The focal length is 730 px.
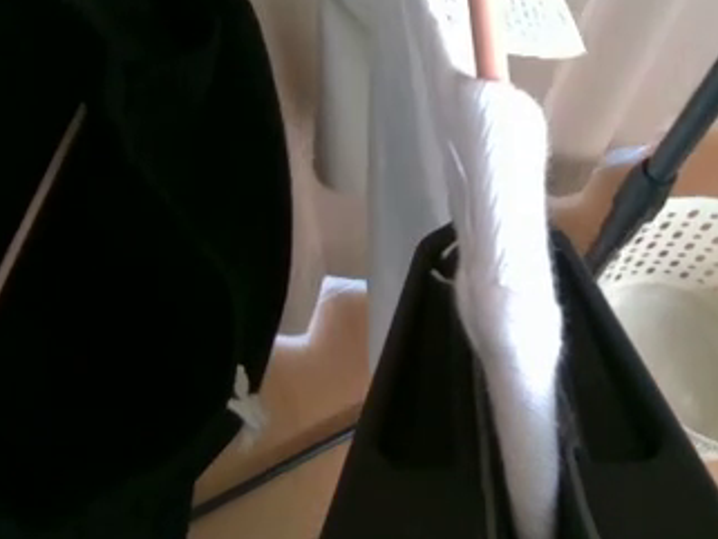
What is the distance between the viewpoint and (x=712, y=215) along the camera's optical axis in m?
1.061

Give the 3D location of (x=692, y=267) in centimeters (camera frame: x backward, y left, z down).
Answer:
(-116.8, -56.0, -0.5)

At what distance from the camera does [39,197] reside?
30.0 centimetres

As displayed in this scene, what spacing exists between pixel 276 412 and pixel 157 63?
0.984 metres

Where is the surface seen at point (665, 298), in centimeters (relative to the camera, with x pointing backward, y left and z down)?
(-122.2, -53.6, 5.0)

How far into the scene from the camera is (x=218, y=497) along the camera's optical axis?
3.849 feet

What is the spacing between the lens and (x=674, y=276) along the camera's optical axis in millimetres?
1198

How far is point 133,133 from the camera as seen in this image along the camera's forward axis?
27.9 centimetres

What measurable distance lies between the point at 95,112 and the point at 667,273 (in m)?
1.105

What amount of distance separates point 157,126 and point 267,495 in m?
0.978

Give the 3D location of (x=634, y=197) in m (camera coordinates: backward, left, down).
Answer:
(-0.457, -0.179, -0.047)

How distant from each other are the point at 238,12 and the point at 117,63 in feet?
0.381

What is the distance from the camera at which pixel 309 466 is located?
1.196 metres

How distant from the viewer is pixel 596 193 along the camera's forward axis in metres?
1.264

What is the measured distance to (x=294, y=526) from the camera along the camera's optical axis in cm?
115.9

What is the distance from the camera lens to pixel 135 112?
0.282m
